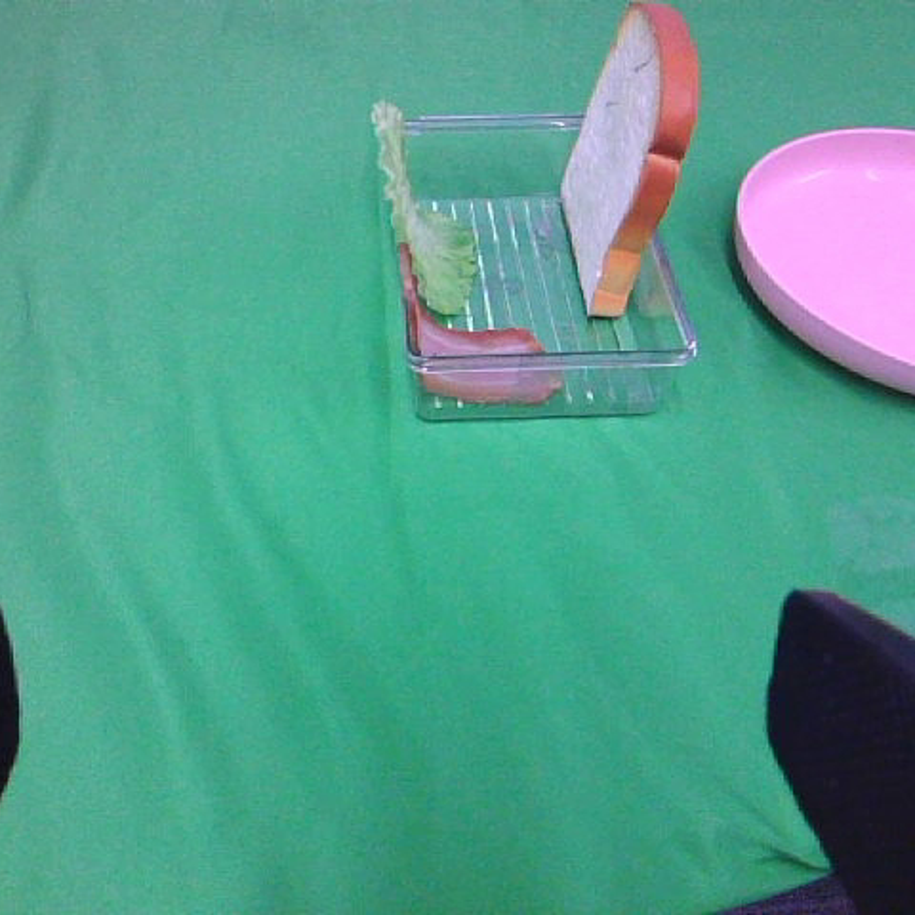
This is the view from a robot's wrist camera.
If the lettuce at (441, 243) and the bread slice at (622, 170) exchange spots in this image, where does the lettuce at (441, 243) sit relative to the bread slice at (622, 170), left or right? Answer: right
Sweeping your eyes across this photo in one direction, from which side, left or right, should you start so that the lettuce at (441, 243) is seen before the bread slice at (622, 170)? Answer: left
